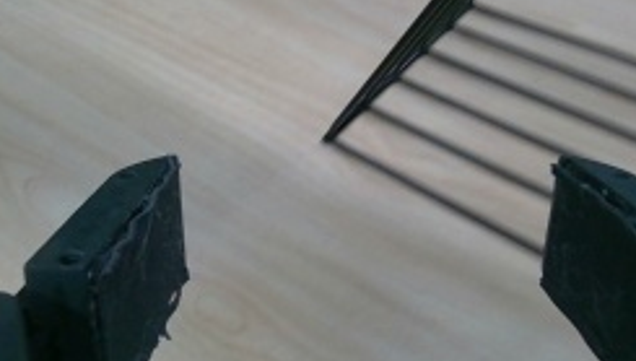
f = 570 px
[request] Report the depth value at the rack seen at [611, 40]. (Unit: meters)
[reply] Looks like 0.343 m.
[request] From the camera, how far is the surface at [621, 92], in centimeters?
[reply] I'd estimate 30.9 cm.
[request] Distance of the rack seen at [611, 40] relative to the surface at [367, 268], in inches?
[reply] I'd say 8.8 in.
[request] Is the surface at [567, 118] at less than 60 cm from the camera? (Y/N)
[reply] Y
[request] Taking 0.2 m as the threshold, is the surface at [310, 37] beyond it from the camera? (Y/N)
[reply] Y
